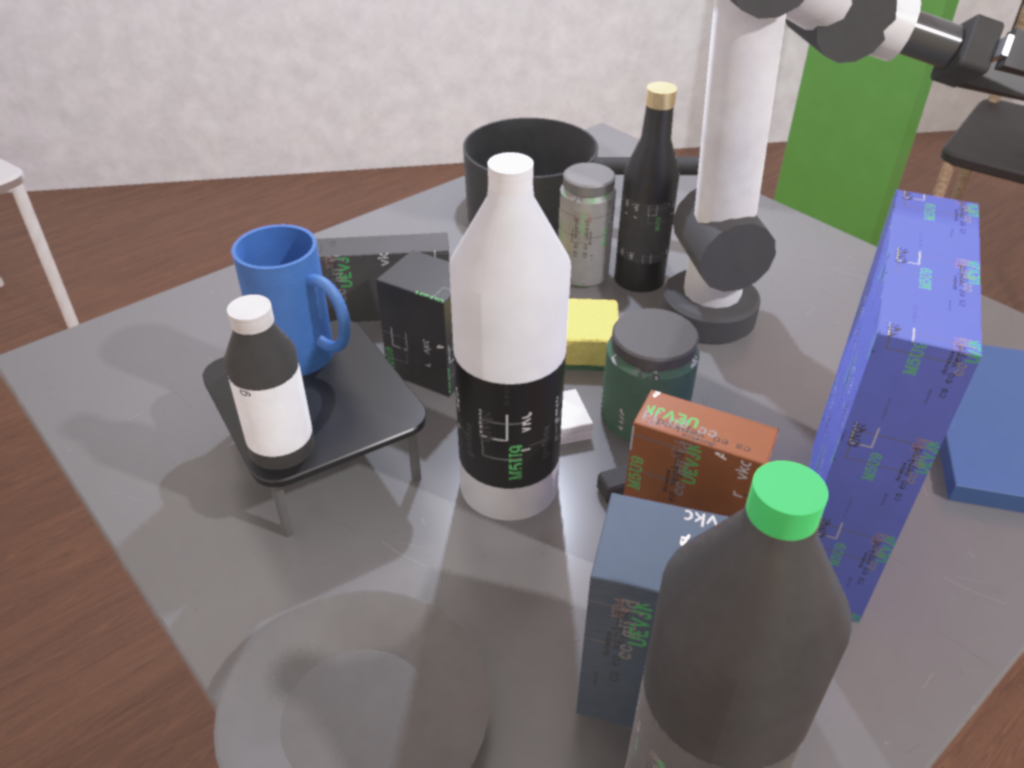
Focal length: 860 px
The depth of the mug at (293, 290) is 28.0 in.
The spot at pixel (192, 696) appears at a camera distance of 59.1 in.
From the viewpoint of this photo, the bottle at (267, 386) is 24.6 in away.
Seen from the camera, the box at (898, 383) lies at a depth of 20.7 in.
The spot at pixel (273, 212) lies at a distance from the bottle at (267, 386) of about 90.1 in.
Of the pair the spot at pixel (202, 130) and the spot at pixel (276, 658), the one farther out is the spot at pixel (202, 130).
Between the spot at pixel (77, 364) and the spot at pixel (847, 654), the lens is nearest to the spot at pixel (847, 654).
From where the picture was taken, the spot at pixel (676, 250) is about 42.4 in away.
